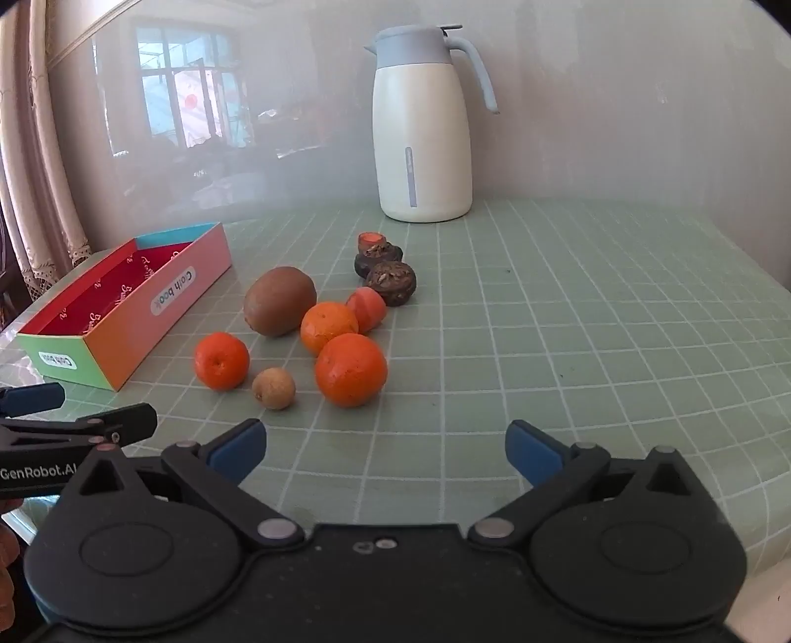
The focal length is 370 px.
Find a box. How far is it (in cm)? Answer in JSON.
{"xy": [94, 333], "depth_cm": 21.7}
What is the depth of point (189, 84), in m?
0.466
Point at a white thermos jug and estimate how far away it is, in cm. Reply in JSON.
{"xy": [421, 128], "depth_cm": 38.3}
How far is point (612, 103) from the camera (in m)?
0.407
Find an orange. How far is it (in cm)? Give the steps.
Location: (350, 369)
Edges: (322, 392), (378, 346)
Apparent span = sqrt((378 - 322)^2 + (392 - 346)^2) = 72 px
True span: about 4.0 cm
Depth = focal length * true span / apparent span = 370 * 4.0 / 72 = 20.6 cm
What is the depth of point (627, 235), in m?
0.382
